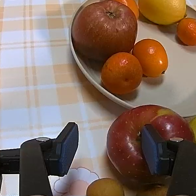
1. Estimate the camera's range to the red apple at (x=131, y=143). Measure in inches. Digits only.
6.4
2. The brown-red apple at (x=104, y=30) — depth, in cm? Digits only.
22.1
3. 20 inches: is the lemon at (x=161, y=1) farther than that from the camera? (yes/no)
No
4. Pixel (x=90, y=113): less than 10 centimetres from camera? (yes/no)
No
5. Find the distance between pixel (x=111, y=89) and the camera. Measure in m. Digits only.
0.228
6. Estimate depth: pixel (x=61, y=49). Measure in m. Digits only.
0.270
